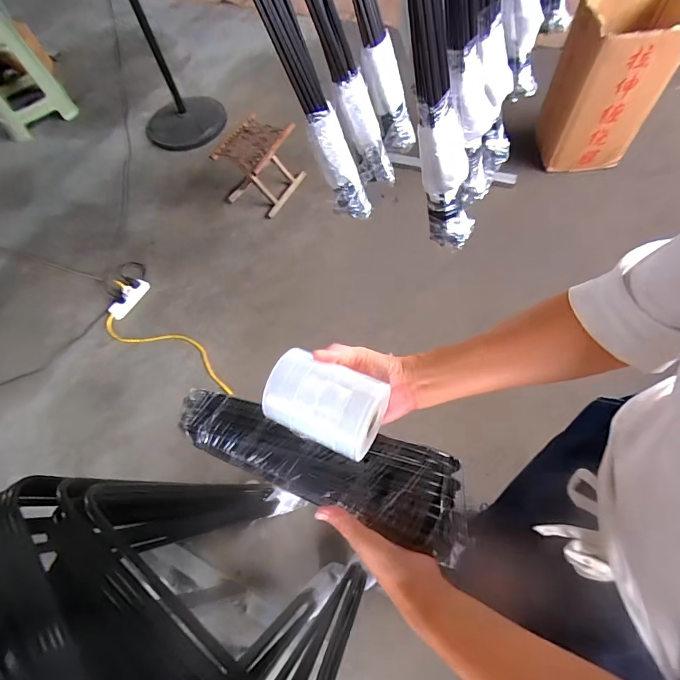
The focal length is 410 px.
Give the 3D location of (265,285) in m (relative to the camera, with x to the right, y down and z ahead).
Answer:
(-0.301, -0.219, 1.643)

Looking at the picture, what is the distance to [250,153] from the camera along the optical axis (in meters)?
1.59

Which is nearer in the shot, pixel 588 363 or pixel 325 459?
pixel 588 363

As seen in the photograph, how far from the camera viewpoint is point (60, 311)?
163.4 centimetres

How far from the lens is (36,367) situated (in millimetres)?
1530

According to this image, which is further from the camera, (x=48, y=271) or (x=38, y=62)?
(x=38, y=62)

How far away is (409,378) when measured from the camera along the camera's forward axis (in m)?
0.40

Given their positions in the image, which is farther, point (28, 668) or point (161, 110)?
point (161, 110)

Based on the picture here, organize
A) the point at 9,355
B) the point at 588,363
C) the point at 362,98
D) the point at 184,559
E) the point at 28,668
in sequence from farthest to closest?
the point at 9,355 > the point at 184,559 > the point at 362,98 > the point at 28,668 > the point at 588,363

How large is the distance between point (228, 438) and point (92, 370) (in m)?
1.32

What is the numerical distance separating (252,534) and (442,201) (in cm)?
104.2

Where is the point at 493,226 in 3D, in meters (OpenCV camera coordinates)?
(0.715, -0.529, 1.890)

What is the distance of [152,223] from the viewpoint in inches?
70.60

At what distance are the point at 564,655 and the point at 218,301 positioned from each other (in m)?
1.47

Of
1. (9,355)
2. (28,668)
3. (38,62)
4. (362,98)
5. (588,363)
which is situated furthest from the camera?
(38,62)

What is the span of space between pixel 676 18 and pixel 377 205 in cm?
110.5

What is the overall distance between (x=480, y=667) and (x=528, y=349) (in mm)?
246

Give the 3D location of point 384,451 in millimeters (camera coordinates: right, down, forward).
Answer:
(46, 115, 422)

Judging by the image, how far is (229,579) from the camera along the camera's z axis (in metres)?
1.14

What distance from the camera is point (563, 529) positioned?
41.8cm

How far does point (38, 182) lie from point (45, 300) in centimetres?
69.2

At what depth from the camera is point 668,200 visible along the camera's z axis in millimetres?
1788

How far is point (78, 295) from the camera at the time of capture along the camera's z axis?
1.67 meters
